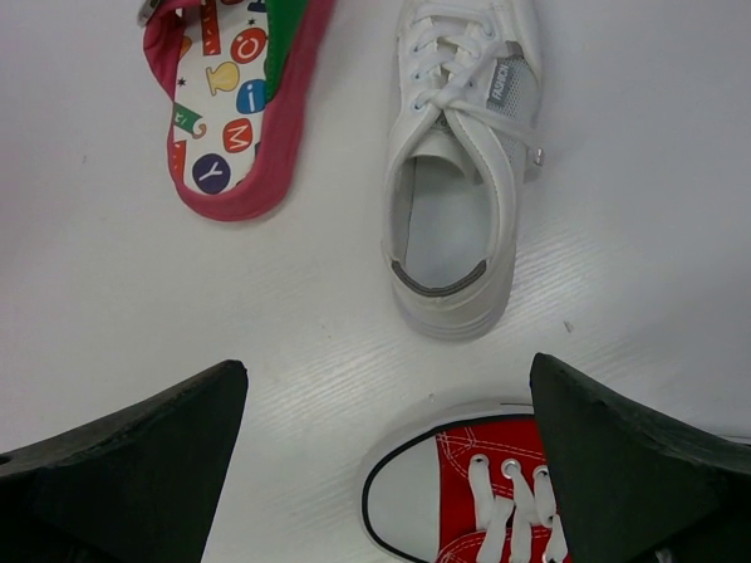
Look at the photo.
Taking the white sneaker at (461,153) as reference, the patterned flip-flop appears on the left side in the photo.
Considering only the image's vertical axis, the way the white sneaker lies from the patterned flip-flop is down.
